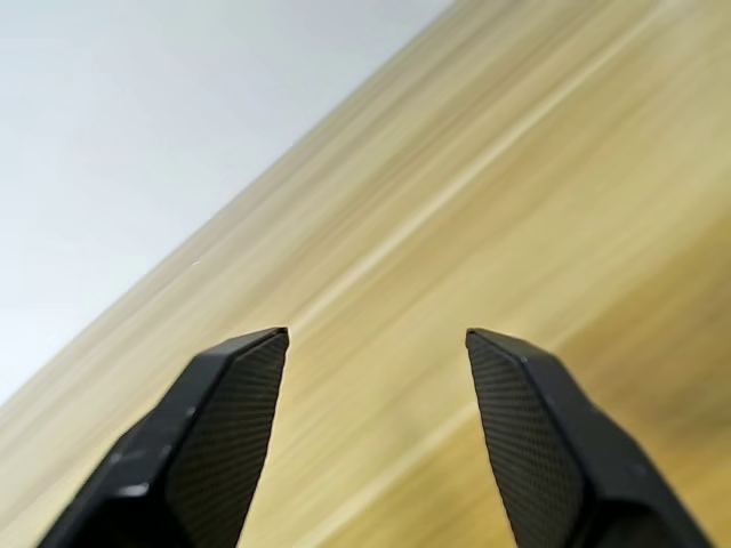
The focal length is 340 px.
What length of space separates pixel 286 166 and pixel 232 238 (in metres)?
0.12

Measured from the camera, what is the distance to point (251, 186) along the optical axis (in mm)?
473

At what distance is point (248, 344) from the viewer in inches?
3.04

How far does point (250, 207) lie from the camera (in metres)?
0.45

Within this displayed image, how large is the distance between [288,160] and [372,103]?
13.3 cm

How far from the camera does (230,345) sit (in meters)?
0.08

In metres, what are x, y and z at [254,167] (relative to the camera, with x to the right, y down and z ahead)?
(-0.153, -0.165, 0.454)

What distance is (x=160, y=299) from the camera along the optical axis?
1.423 feet

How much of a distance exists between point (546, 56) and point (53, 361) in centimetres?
69.3

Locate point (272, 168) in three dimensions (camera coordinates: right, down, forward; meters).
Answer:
(-0.136, -0.172, 0.476)

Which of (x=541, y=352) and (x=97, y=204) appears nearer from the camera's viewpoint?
(x=541, y=352)

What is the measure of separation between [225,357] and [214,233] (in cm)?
44.4

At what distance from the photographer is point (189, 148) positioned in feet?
1.36

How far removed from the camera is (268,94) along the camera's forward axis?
0.42 m

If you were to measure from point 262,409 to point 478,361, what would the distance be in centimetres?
5.6

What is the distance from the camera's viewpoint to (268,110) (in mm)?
430

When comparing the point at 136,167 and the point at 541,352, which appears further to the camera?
the point at 136,167

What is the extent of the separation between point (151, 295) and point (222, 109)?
0.815 feet

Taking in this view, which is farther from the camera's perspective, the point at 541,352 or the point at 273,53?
the point at 273,53

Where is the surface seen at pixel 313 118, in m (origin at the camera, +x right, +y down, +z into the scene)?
(-0.075, -0.229, 0.454)

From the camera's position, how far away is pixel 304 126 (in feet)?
1.49
